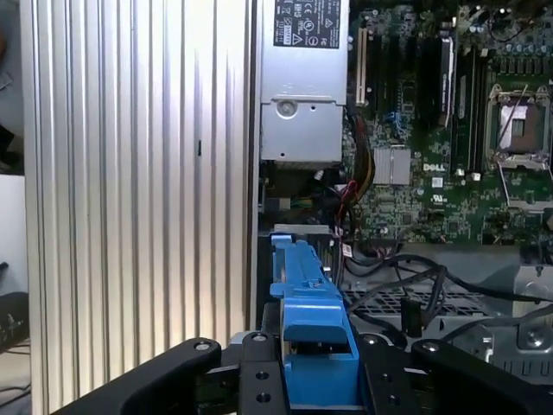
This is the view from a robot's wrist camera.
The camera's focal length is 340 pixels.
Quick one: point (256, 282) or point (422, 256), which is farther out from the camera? Point (422, 256)
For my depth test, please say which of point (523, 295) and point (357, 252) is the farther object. Point (357, 252)
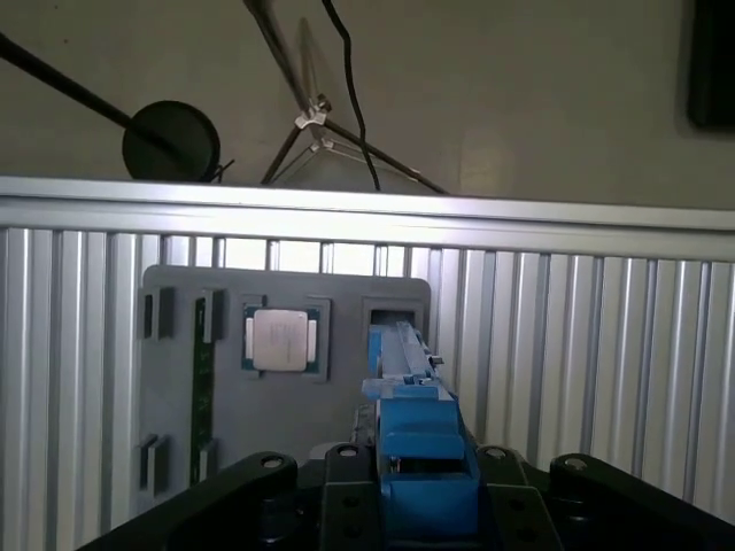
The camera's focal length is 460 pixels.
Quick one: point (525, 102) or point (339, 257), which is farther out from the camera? Point (525, 102)
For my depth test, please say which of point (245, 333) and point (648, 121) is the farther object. Point (648, 121)
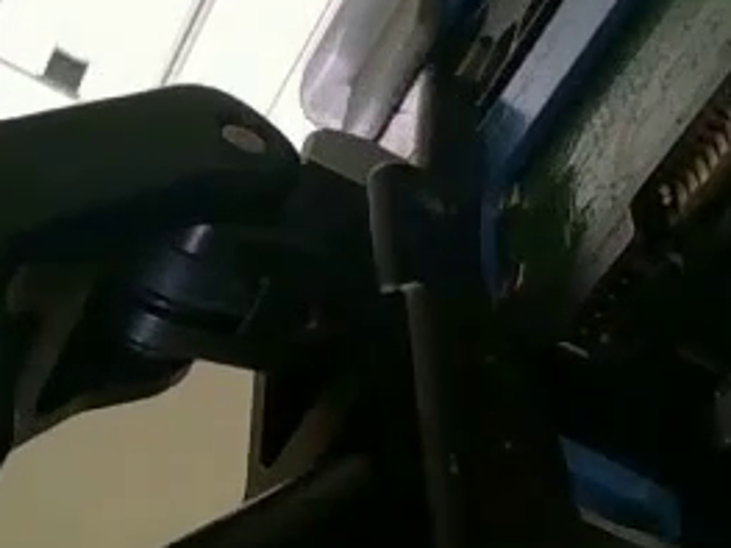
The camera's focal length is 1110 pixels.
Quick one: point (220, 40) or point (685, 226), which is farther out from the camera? Point (220, 40)
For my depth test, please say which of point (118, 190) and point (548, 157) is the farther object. Point (548, 157)
